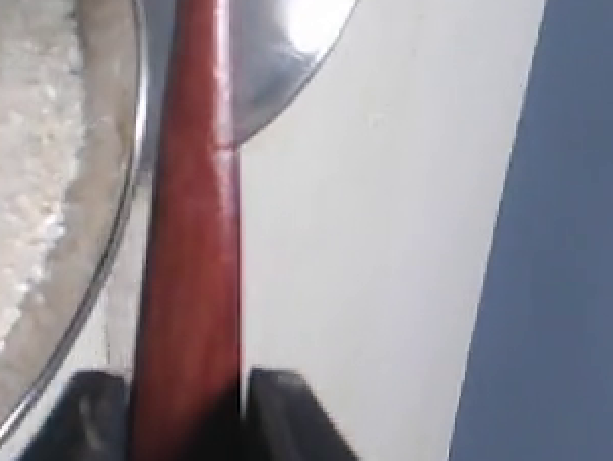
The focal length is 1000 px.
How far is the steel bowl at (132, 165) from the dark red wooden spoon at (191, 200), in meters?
0.088

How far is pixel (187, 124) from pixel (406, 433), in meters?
0.498

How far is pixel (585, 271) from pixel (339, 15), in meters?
0.343

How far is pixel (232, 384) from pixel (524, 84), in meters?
0.513

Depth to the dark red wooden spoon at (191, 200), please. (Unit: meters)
0.113

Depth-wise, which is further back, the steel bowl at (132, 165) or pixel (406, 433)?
pixel (406, 433)

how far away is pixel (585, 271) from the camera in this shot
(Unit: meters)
0.642

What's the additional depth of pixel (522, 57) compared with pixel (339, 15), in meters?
0.222

